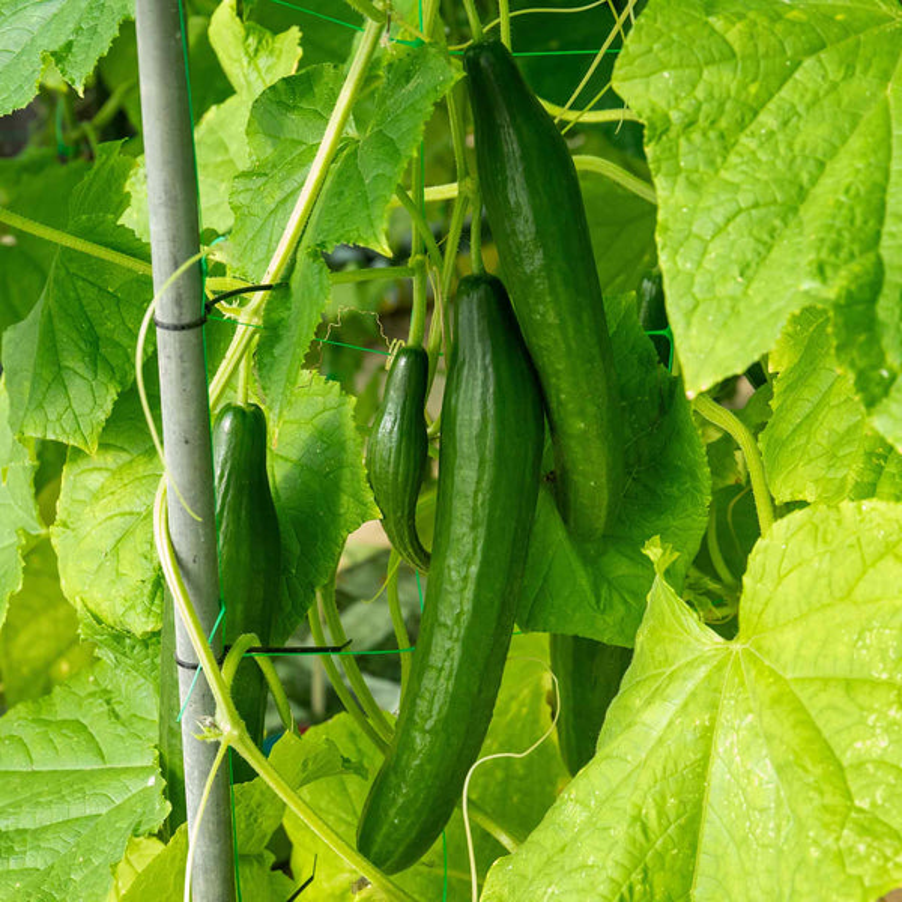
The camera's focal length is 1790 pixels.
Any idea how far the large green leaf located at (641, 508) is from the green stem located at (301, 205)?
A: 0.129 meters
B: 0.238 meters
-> B
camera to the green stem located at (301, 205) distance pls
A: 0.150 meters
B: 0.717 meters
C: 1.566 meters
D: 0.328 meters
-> B
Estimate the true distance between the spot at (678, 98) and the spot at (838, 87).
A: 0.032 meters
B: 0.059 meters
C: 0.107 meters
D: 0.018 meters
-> B
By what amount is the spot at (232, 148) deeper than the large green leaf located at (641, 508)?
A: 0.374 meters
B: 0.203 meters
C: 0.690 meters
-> B
